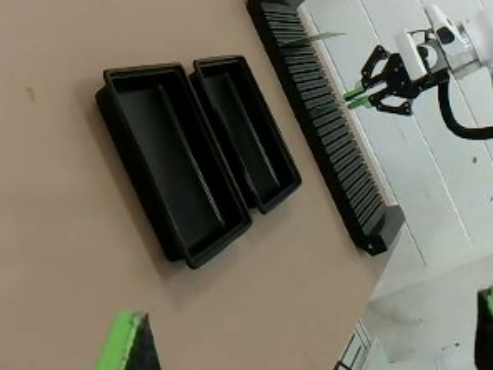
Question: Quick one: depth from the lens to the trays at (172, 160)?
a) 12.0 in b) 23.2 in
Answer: b

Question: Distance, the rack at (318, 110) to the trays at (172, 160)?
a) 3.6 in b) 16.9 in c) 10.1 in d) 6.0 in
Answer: b

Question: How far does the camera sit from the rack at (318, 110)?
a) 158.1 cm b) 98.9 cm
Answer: b

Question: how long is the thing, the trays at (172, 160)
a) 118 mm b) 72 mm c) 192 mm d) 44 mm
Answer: c

